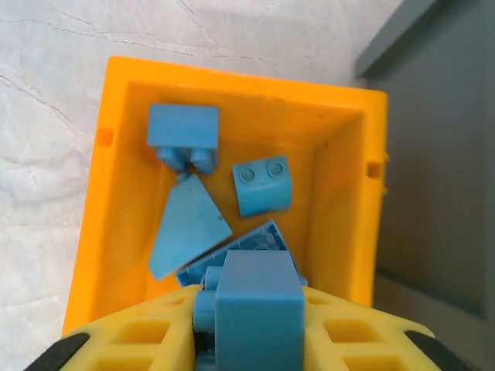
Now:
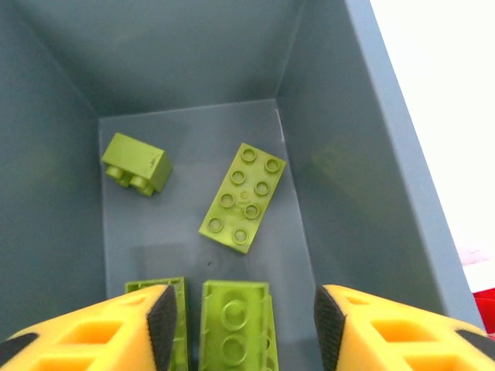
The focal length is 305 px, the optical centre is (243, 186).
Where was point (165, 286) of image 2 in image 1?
on the gripper
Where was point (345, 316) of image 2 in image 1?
on the gripper
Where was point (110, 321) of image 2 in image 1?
on the gripper
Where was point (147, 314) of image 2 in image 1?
on the gripper
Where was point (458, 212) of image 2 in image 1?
out of view
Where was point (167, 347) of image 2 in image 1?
on the gripper
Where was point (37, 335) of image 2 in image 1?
on the gripper
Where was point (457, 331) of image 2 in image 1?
on the gripper
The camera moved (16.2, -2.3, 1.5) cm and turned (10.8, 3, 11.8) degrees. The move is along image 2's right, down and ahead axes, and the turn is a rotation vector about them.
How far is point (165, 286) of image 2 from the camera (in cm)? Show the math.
In image 1: it moves with the camera, so can't triangulate
Estimated depth ≈ 8.6 cm
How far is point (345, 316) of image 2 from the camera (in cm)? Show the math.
In image 1: it moves with the camera, so can't triangulate
Estimated depth ≈ 6.9 cm
